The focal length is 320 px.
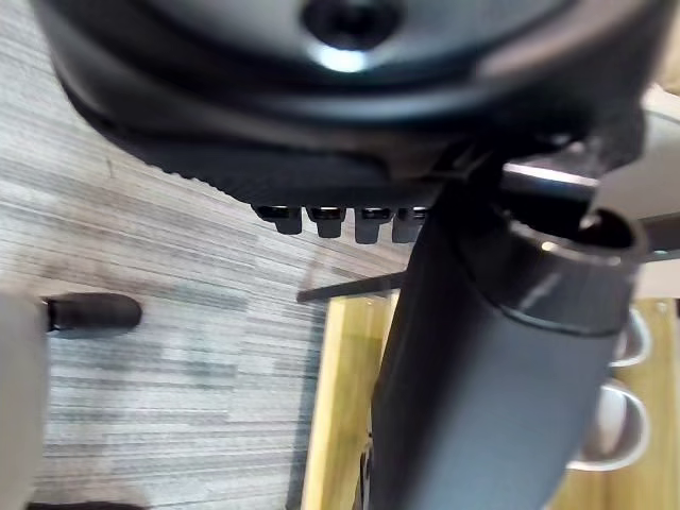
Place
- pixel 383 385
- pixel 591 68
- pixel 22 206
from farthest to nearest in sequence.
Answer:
pixel 22 206, pixel 383 385, pixel 591 68

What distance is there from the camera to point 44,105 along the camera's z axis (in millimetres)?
454

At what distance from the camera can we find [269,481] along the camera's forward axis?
0.605 meters

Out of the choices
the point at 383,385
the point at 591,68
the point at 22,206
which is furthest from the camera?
the point at 22,206

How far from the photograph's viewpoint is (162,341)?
1.731 ft

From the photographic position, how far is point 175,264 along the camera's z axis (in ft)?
1.788

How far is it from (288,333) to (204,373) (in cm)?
16.7

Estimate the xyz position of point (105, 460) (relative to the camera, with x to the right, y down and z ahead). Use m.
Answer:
(-0.375, 0.287, 0.473)

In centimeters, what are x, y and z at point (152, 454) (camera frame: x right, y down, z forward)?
(-32.4, 29.5, 50.7)

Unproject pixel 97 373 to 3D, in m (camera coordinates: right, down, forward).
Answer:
(-0.388, 0.155, 0.477)

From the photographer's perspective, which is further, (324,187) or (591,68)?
(324,187)

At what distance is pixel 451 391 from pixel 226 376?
614 mm

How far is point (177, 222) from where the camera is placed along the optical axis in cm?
54.9

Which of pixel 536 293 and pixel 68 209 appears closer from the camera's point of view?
pixel 536 293

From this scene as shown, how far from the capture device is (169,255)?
0.540 metres

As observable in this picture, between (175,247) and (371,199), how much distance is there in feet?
1.870

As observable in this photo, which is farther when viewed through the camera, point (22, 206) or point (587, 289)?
point (22, 206)

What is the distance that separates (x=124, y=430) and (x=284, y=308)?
0.317 metres

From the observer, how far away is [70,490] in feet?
1.460

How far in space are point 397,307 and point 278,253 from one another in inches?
24.11

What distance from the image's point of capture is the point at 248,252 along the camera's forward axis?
2.020 ft

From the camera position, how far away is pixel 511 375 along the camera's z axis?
40 millimetres

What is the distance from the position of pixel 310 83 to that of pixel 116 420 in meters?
0.627
